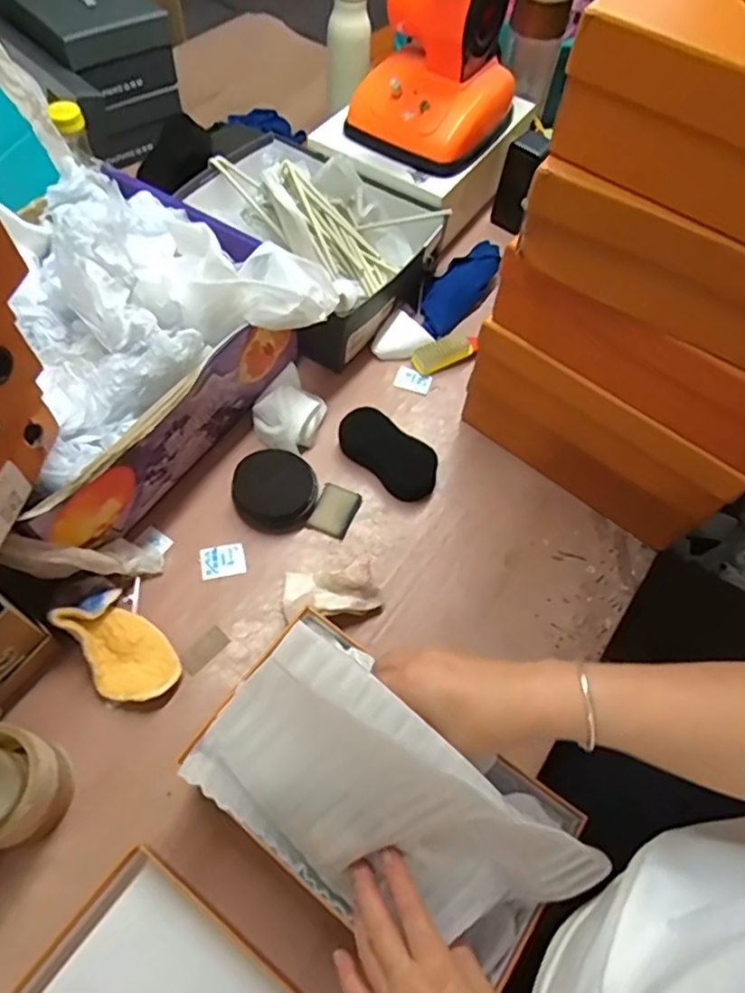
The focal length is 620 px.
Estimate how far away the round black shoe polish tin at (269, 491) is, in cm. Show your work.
Opposite edges: (231, 491), (319, 491)
Physical span ≈ 9.8 cm
Span in the image = 319 - 231 = 88 px
Distance = focal length * physical span / span in the image = 620 * 9.8 / 88 = 69.0 cm
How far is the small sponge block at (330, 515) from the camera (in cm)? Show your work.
Opposite edges: (346, 489), (323, 534)
Physical span ≈ 5.7 cm
Span in the image = sqrt((346 - 323)^2 + (534 - 489)^2) = 51 px
Distance = focal length * physical span / span in the image = 620 * 5.7 / 51 = 69.3 cm
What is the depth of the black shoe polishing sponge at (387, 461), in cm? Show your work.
Opposite edges: (343, 417), (432, 492)
Physical span ≈ 13.5 cm
Span in the image = sqrt((432 - 343)^2 + (492 - 417)^2) = 116 px
Distance = focal length * physical span / span in the image = 620 * 13.5 / 116 = 72.2 cm
